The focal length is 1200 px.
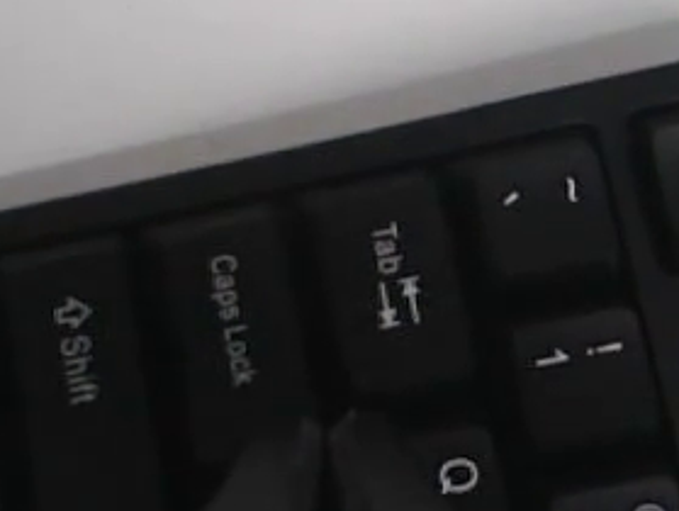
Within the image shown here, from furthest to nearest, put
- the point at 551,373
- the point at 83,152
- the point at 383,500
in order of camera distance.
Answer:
the point at 83,152 > the point at 551,373 > the point at 383,500

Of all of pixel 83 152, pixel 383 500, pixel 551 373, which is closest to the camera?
pixel 383 500

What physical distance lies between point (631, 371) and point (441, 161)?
0.033 m

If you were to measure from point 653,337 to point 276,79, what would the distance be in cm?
6.1

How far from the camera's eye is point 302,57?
165mm

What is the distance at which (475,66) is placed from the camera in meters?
0.164

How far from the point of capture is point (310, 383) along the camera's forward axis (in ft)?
0.456

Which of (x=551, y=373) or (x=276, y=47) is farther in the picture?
(x=276, y=47)

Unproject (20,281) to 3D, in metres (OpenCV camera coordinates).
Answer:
(-0.038, 0.003, 0.143)

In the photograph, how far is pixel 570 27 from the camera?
164mm

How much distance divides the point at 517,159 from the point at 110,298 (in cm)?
5.1

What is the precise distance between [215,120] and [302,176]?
0.024 metres

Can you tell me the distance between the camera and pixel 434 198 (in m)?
0.142

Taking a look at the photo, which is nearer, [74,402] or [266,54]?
[74,402]

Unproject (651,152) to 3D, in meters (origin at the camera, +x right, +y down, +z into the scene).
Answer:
(0.036, -0.012, 0.141)

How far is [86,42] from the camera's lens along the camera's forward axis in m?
0.165

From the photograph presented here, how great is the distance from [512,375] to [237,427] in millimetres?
32

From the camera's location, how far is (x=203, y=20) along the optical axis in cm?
16.5

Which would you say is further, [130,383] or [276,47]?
[276,47]

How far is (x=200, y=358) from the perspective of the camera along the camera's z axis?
5.51 inches

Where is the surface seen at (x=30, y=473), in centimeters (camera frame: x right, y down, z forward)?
(-3.6, 2.5, 14.0)

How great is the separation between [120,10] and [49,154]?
0.022m

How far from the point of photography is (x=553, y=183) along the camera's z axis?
0.141m
